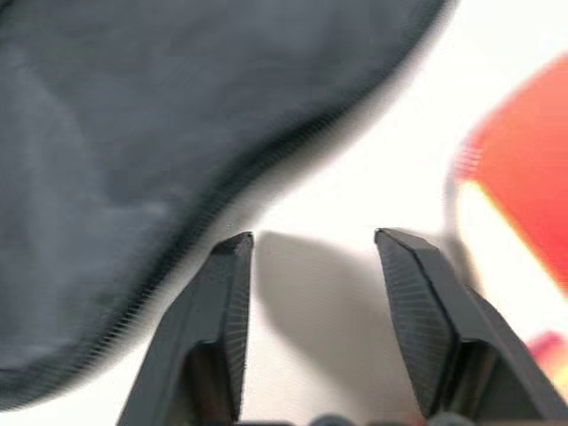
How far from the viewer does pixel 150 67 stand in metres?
0.140

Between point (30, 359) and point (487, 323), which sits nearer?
point (487, 323)

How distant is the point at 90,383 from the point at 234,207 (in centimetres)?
6.9

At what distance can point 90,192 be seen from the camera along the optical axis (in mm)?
123

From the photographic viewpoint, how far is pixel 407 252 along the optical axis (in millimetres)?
78

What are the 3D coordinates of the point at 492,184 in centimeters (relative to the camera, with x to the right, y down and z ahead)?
(7.4, -1.0, 12.1)

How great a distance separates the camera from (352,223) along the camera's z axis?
0.121m

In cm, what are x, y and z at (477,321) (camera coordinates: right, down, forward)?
(3.5, 1.9, 6.2)

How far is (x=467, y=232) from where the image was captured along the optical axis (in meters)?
0.117

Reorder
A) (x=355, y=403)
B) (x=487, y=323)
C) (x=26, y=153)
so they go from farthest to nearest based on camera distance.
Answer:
(x=26, y=153) > (x=355, y=403) > (x=487, y=323)

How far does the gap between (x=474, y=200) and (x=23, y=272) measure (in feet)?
0.506

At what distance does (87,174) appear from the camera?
0.126 m

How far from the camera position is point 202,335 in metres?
0.062

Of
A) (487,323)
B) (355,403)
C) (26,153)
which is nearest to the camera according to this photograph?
(487,323)

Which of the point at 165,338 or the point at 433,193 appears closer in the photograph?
the point at 165,338

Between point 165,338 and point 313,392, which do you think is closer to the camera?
point 165,338

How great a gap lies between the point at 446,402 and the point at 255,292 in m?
0.063

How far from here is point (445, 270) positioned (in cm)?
7.2

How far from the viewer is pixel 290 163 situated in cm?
12.4

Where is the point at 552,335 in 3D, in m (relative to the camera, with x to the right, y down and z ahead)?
(0.083, 0.037, 0.105)

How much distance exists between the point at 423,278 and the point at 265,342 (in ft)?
0.187

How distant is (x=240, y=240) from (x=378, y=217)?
56mm

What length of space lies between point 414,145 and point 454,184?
0.020 m
